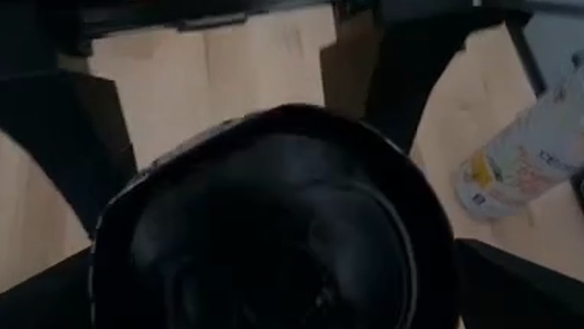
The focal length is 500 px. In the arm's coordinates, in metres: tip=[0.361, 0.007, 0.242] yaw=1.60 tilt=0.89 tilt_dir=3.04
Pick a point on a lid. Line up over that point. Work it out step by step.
Lid: at (272, 280)
Where the gripper would land: (306, 264)
Offset right in the picture: about -0.012 m
Offset up in the picture: about -0.014 m
Picture right, in the arm's axes = (cos(yaw), sin(yaw)) = (cos(1.60), sin(1.60)) = (-0.029, 1.000)
Picture up, in the arm's axes = (-sin(yaw), cos(yaw)) = (-1.000, -0.029)
Move = offset right * picture right + offset up * picture up = -0.012 * (-0.029, 1.000) + (-0.014) * (-1.000, -0.029) = (0.014, -0.012) m
Goal = tip + move = (0.361, 0.007) + (0.014, -0.012) = (0.375, -0.005) m
Length of the move = sqrt(0.014^2 + (-0.012)^2) = 0.018 m
Already lined up (within 0.02 m)? 0.018 < 0.02, so yes
